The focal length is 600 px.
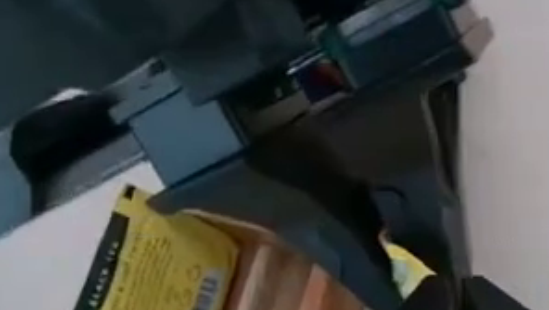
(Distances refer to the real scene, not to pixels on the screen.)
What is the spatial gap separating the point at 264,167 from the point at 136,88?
0.105 ft

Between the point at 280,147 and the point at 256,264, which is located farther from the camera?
the point at 256,264

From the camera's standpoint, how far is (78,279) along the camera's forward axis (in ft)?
1.106

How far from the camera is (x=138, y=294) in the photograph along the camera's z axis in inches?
9.40

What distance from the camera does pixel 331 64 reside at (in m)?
0.122

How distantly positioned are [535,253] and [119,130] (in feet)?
0.572

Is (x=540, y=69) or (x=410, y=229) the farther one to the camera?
(x=540, y=69)

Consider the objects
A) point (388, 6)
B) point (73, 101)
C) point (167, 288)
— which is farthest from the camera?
point (167, 288)

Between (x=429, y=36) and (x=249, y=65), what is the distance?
3.5 centimetres

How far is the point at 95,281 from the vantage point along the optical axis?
0.741ft

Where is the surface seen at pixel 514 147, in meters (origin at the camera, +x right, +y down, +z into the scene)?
(0.109, -0.004, 0.260)

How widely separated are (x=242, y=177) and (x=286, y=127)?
16 millimetres

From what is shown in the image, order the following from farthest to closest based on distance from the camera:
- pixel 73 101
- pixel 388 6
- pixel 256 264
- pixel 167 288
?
pixel 256 264 > pixel 167 288 > pixel 73 101 > pixel 388 6

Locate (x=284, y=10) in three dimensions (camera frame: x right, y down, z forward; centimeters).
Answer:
(0.2, -2.7, 11.5)

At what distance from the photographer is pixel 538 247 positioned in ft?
0.780

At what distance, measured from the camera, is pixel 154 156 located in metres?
0.133

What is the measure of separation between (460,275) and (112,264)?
0.140 m

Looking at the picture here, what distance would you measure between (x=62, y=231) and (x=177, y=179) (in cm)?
24.4

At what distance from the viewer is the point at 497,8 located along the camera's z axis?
0.958 feet

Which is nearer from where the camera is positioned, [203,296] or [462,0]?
[462,0]

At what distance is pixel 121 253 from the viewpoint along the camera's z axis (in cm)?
23.3

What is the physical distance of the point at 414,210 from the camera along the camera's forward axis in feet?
0.407

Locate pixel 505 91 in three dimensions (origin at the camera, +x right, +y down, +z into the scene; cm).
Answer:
(10.9, -3.1, 27.3)
